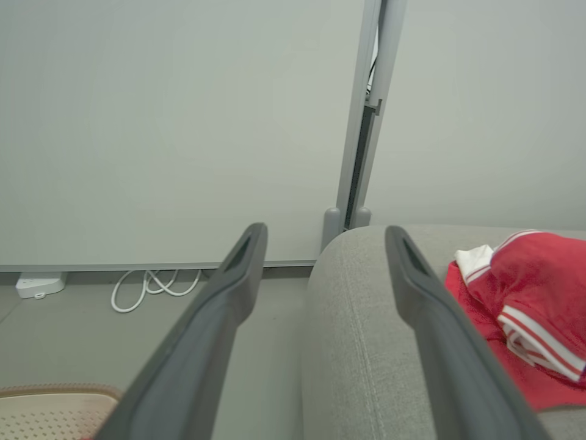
Q: What depth does the camera see the grey seat @ (367,343) at?
[A] 0.16 m
[B] 0.28 m
A: B
Q: Can you estimate how far the grey seat @ (367,343) is from point (569,294)?
[A] 0.08 m
[B] 0.17 m
A: B
Q: Measure point (82,167) to the cream perforated basket @ (13,415), straight line.
[A] 0.43 m
[B] 0.73 m
A: A
Q: Is it more than 0.27 m from the camera to the cream perforated basket @ (13,415)?
[A] Yes
[B] No
A: A
Q: Is it the case that point (569,294) lies farther from the camera than point (267,100)?
[A] Yes
[B] No
A: B
Q: What's the camera's distance to point (130,308)?
[A] 0.75 m
[B] 0.43 m
[C] 0.25 m
[D] 0.14 m
A: A
